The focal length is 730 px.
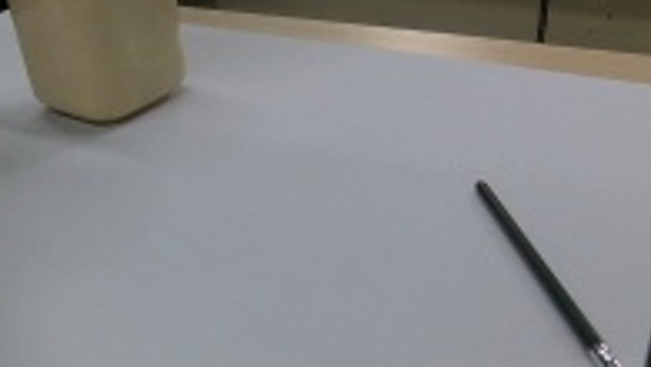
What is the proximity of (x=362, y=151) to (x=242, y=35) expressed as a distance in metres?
0.23

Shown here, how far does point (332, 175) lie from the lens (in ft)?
1.20

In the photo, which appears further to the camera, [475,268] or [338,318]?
[475,268]

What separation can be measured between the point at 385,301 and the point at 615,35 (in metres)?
1.36

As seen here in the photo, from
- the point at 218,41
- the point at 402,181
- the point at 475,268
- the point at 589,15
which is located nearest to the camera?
the point at 475,268

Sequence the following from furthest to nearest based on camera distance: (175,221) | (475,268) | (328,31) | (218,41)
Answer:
(328,31), (218,41), (175,221), (475,268)

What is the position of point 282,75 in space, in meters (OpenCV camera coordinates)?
(-0.031, -0.072, 0.488)

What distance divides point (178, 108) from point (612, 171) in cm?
24.8

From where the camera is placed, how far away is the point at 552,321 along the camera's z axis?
0.27 meters

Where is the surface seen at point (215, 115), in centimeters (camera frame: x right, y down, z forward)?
(-6.8, -4.2, 43.8)

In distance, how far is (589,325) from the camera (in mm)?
256

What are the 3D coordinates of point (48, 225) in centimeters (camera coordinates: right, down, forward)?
(-13.5, 2.0, 33.7)

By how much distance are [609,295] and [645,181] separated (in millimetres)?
89

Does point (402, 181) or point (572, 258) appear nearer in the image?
point (572, 258)

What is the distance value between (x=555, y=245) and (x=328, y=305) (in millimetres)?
97

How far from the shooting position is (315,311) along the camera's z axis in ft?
0.90

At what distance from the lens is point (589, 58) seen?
53.0cm

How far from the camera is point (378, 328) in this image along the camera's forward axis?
0.26 meters

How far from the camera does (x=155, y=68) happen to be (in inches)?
17.42

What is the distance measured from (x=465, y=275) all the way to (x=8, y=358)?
0.581 feet

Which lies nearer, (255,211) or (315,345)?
(315,345)

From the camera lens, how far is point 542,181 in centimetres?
34.9

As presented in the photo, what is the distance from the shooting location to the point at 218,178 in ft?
1.21
